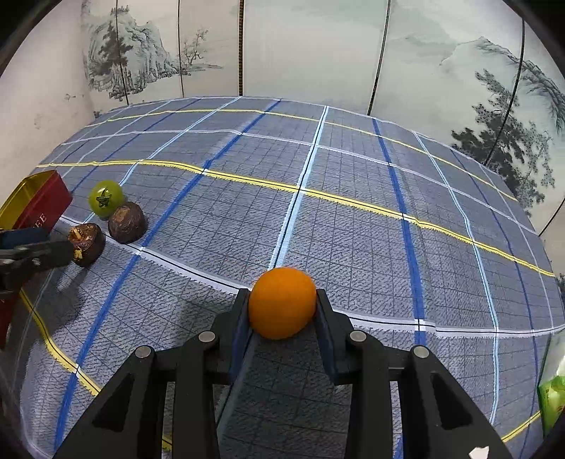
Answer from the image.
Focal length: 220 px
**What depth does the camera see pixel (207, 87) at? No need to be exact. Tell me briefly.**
Measured from the camera, pixel (207, 87) is 78 centimetres away.

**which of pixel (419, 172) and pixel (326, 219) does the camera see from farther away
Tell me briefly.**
Between pixel (326, 219) and pixel (419, 172), the one that lies farther from the camera is pixel (419, 172).

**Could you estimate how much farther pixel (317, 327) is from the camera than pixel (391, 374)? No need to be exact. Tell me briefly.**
The depth gap between pixel (391, 374) and the farther pixel (317, 327) is 3 centimetres.

